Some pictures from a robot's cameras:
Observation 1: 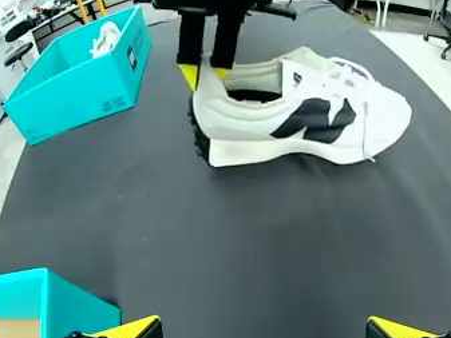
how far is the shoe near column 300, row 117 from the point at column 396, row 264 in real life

215 millimetres

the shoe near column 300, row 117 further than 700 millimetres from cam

No

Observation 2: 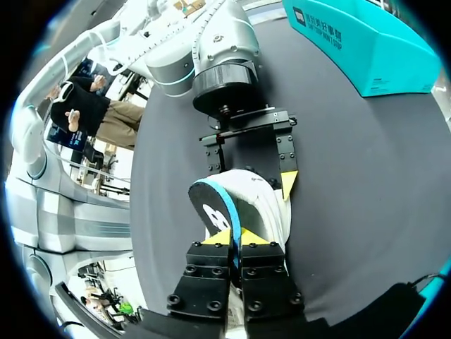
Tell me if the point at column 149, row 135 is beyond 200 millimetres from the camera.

Yes

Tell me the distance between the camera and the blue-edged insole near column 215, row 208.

119 millimetres

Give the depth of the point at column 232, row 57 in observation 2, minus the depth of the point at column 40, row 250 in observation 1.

-233 millimetres

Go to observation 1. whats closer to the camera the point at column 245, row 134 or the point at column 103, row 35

The point at column 245, row 134

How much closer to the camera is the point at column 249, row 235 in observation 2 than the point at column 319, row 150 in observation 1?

213 millimetres

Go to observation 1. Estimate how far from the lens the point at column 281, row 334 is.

261 millimetres

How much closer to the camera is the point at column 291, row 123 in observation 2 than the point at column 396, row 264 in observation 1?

120 millimetres

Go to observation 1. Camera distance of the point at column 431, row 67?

1922 millimetres

